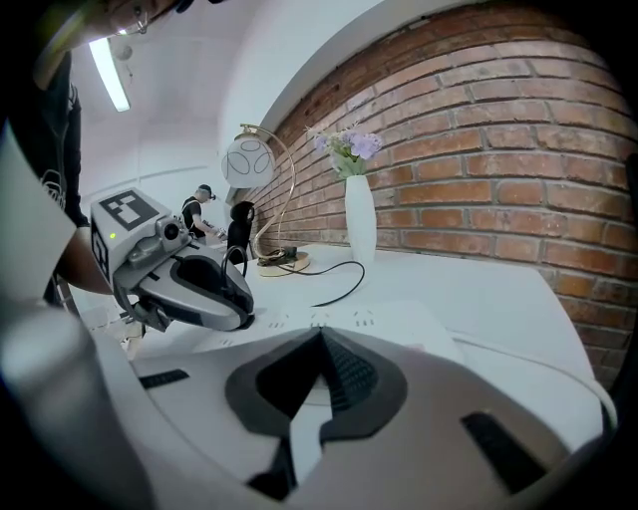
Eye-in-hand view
Prompt: From the camera's point of view, is the globe near column 250, row 164 more than 50 centimeters away?
Response: no

Prompt: Which object lies further away from the lens, the spot at column 249, row 268 or the spot at column 317, row 206?
Response: spot at column 317, row 206

Prompt: Need the farther of the spot at column 242, row 240 and the spot at column 382, row 269 from the camera.
Response: spot at column 242, row 240

Prompt: What's the range from the camera to the spot at column 237, row 301? (in centimetres) Leave out the unit.
Response: 13.8

Prompt: i need the depth for the spot at column 247, row 193
(in centimetres) Leave out the unit.
Response: 152.7

Prompt: I'd like the distance from the camera to the spot at column 224, row 310. (in centimetres) Leave out the unit.
Response: 11.7

Prompt: In three-dimensional space, how far apart are the globe near column 250, row 164 and the spot at column 249, row 268? (in centimetres) Leave out the unit.
Response: 32.8

Prompt: Judging from the image, how far is the spot at column 237, row 301 from the spot at column 247, row 193? (in centimetres) Leave out the unit.
Response: 173.9

